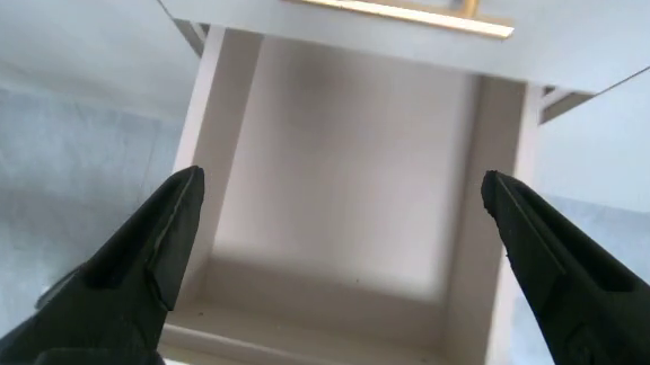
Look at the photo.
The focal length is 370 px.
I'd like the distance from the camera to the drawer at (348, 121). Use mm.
537 millimeters.

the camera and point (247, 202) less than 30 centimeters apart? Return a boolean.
false

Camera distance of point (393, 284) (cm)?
Roughly 49.0 centimeters.

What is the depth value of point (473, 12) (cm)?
Close to 25.1 centimeters.

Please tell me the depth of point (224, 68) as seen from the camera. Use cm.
Around 41.3 centimeters.

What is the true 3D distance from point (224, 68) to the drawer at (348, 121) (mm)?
I get 196 millimeters.

